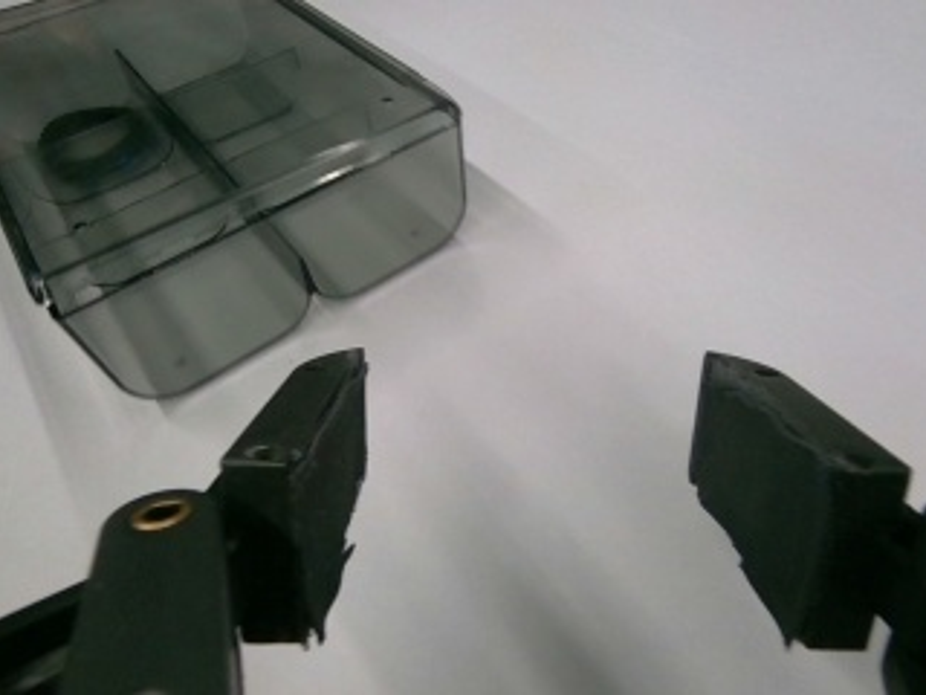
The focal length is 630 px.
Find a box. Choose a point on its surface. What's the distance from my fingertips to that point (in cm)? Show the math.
Where the fingertips would meet: pixel (517, 384), depth ≈ 11.2 cm
Box: pixel (204, 160), depth ≈ 24.9 cm
Forward = object depth − fingertip depth = 24.9 − 11.2 = 13.7 cm
Right of the fingertips ≈ -11.3 cm
Down from the fingertips ≈ -8.1 cm
Total distance = √(forward² + right² + down²) = √(13.7² + (-11.3)² + (-8.1)²) = 19.5 cm
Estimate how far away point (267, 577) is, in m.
0.07
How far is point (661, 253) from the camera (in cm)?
21.1
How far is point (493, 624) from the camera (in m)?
0.14
